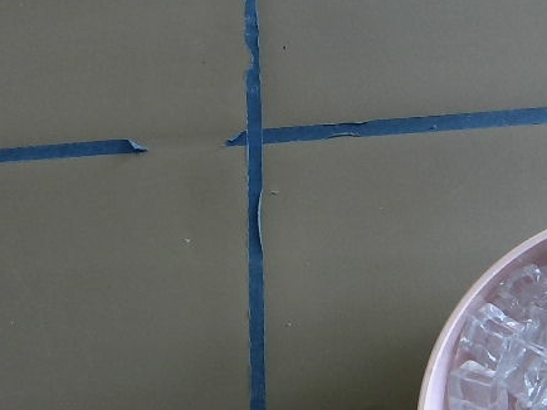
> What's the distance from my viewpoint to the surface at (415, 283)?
~347 mm.
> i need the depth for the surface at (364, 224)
~359 mm.
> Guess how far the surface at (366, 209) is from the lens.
~359 mm.
